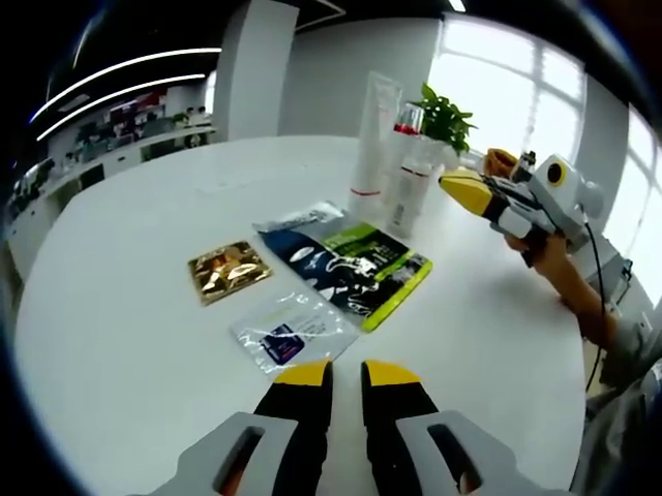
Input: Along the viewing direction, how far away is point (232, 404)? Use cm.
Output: around 8.9 centimeters
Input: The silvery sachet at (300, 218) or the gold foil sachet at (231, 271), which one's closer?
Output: the gold foil sachet
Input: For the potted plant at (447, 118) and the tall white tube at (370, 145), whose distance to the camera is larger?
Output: the potted plant
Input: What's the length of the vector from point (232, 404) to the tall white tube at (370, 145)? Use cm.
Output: around 27.1 centimeters
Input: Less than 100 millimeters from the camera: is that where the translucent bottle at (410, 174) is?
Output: no
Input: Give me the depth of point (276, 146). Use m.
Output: around 0.639 meters
